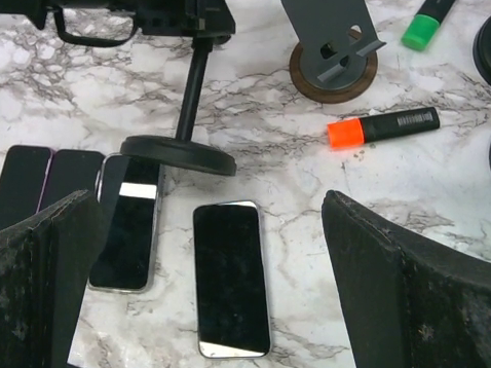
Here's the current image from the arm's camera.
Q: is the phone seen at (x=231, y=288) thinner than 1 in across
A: No.
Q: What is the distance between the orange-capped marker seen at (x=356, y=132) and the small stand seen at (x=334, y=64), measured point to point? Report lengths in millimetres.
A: It comes to 71 mm.
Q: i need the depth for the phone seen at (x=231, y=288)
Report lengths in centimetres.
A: That's 38.9 cm.
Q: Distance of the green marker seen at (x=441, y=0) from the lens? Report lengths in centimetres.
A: That's 42.1 cm.
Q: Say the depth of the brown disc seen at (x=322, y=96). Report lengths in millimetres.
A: Estimated at 429 mm.
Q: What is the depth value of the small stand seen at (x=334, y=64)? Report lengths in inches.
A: It's about 15.1 in away.
